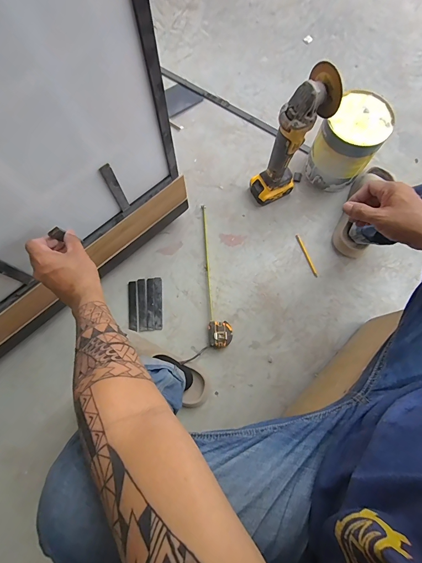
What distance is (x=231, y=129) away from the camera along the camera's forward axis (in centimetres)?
98.6

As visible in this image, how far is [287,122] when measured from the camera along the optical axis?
661 millimetres

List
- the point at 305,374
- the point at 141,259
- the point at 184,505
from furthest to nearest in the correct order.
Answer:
1. the point at 141,259
2. the point at 305,374
3. the point at 184,505

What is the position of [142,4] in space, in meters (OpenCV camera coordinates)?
(-0.084, -0.336, 0.374)

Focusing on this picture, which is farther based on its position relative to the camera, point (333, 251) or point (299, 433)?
point (333, 251)

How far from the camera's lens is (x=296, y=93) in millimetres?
627

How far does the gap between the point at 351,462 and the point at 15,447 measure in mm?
795

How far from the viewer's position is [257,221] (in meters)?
0.912

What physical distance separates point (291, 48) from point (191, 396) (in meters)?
1.183

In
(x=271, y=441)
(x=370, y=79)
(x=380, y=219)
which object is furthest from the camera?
(x=370, y=79)

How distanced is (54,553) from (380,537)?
286 mm

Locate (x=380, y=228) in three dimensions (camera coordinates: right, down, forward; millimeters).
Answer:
(255, -79, 462)

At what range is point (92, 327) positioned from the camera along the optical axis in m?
0.411

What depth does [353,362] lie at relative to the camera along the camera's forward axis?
650 millimetres

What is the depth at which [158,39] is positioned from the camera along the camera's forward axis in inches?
43.04

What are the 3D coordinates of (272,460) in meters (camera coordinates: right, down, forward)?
(0.076, 0.221, 0.380)

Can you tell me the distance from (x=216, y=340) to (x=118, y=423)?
0.518 meters

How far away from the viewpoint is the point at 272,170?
2.686ft

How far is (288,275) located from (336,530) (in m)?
0.651

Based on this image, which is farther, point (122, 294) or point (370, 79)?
point (370, 79)

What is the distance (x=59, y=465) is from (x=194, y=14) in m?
1.397

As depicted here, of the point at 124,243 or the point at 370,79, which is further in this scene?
the point at 370,79

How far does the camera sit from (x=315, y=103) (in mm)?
617
